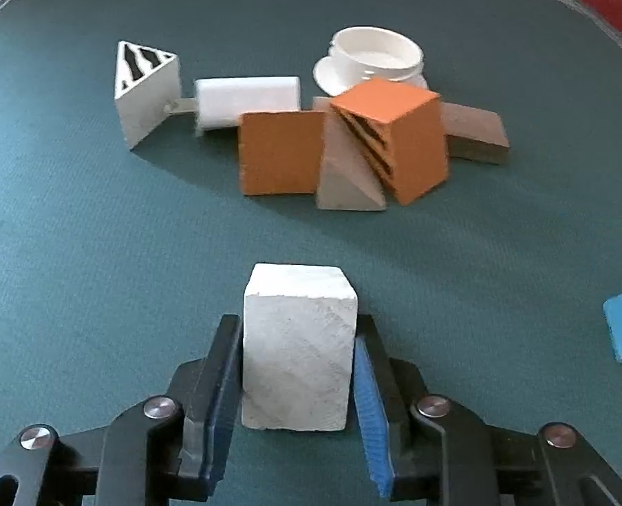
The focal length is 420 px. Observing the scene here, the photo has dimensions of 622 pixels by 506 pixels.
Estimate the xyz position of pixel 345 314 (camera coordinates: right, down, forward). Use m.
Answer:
(0.009, 0.016, 0.109)

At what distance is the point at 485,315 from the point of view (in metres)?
0.148

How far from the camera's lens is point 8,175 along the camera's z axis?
0.164 meters

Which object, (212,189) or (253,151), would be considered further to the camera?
(212,189)

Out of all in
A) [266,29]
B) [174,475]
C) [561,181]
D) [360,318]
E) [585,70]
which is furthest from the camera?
[585,70]

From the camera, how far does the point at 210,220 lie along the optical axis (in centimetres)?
16.1

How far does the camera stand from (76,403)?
114 mm

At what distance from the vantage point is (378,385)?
0.087 m

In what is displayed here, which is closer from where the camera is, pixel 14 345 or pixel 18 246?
pixel 14 345

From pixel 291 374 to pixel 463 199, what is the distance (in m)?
0.117

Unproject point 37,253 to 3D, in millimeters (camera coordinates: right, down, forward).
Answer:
(-107, 3, 142)

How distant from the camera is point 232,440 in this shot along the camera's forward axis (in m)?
0.116

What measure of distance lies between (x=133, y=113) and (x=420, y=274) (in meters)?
0.139

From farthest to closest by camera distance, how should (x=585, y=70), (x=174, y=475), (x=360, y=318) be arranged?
(x=585, y=70) > (x=360, y=318) > (x=174, y=475)

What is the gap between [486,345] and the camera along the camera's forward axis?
0.141m

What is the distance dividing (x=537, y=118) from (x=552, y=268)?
0.400 feet

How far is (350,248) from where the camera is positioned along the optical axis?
161 mm

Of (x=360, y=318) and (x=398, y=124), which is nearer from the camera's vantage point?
(x=360, y=318)

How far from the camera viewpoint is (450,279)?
0.514ft

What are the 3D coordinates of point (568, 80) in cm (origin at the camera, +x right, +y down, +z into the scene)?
(20.9, -13.2, 27.5)

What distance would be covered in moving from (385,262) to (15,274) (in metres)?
0.144

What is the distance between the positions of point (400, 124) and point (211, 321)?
9.9 centimetres

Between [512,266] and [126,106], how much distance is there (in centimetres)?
17.8
